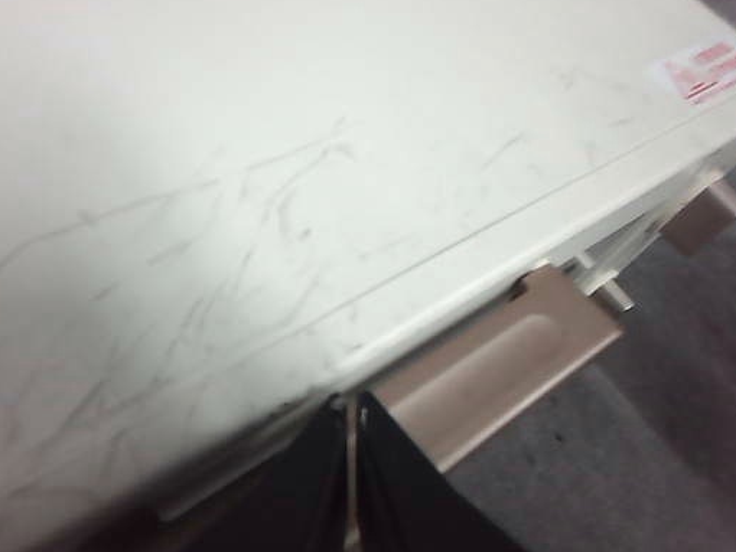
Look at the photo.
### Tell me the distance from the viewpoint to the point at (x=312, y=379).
I'd say 13.7 cm.

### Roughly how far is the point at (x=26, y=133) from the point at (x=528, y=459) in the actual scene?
Straight line: 30.1 cm.

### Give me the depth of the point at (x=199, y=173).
I'd say 15.6 cm.

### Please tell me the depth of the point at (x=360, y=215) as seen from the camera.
About 16.0 cm.

